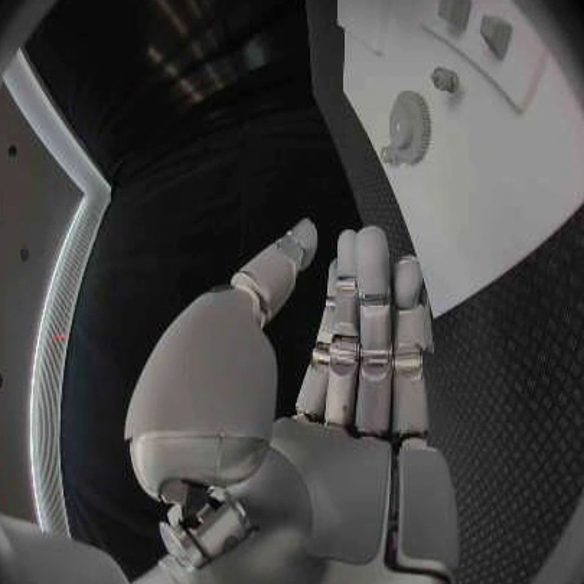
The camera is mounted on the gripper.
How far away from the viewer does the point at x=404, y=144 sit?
6.1 inches.
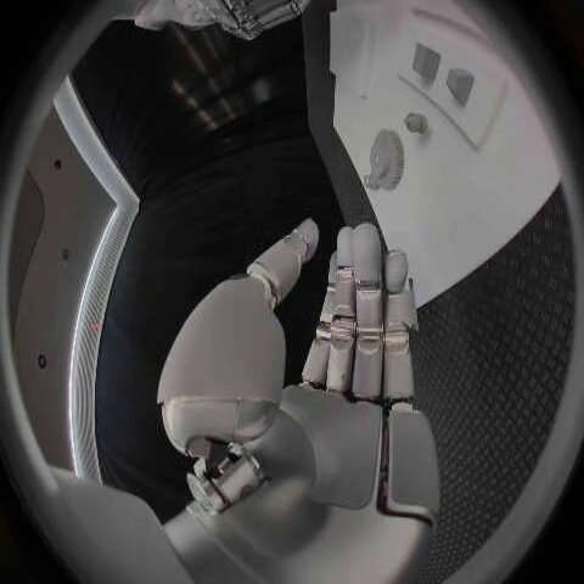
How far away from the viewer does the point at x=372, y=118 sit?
6.3 inches.
